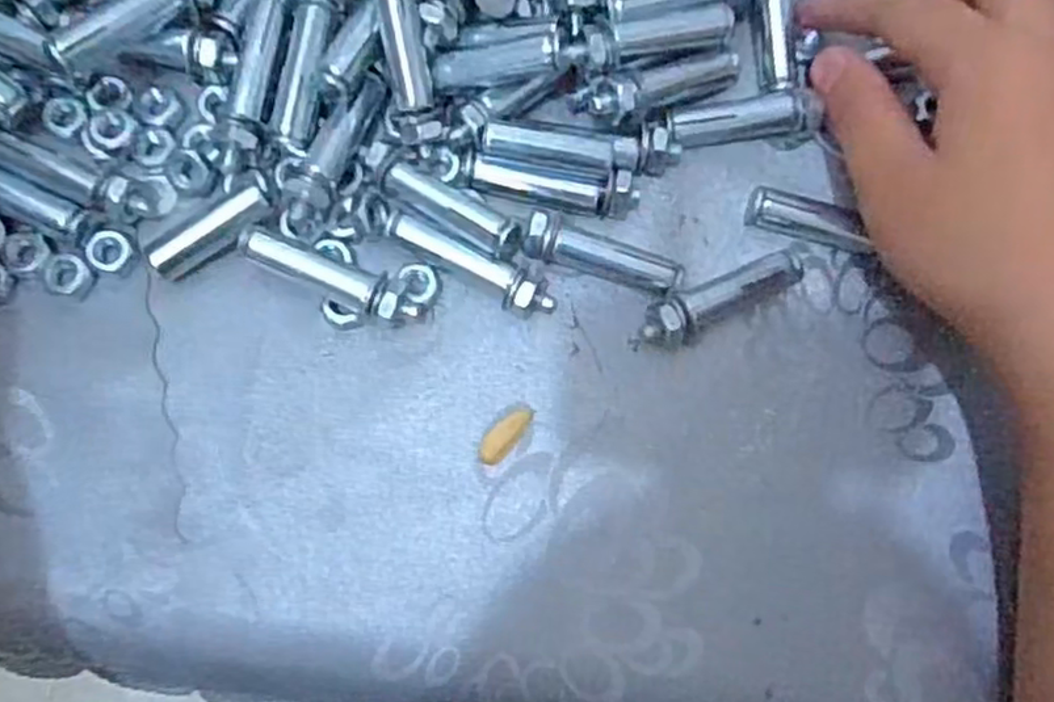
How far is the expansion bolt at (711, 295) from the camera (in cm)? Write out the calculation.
Edge pixels: (638, 343), (800, 253)
True span ≈ 5.8 cm
Span in pixels = √((800 − 638)² + (343 − 253)²) = 185 px
Focal length ≈ 830 px
Distance from the camera = focal length × true span ÷ span in pixels = 830 × 5.8 ÷ 185 = 26.0 cm
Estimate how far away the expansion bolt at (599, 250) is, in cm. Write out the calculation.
Edge pixels: (521, 229), (679, 285)
True span ≈ 5.2 cm
Span in pixels = √((679 − 521)² + (285 − 229)²) = 168 px
Distance from the camera = focal length × true span ÷ span in pixels = 830 × 5.2 ÷ 168 = 25.7 cm
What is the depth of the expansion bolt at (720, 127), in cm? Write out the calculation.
Edge pixels: (641, 146), (821, 112)
True span ≈ 5.9 cm
Span in pixels = √((821 − 641)² + (146 − 112)²) = 183 px
Distance from the camera = focal length × true span ÷ span in pixels = 830 × 5.9 ÷ 183 = 26.8 cm
